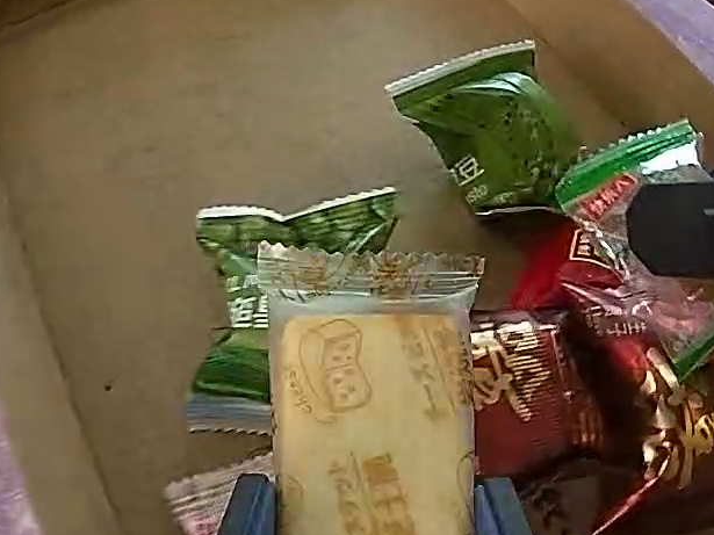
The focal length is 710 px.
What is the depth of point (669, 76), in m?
0.205
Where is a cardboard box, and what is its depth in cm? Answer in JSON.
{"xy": [179, 45], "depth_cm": 23.5}
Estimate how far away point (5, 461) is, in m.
0.168
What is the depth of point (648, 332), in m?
0.150
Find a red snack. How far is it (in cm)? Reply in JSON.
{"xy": [533, 407], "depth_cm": 14.6}
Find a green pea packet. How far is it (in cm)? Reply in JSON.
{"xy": [500, 135], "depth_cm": 19.0}
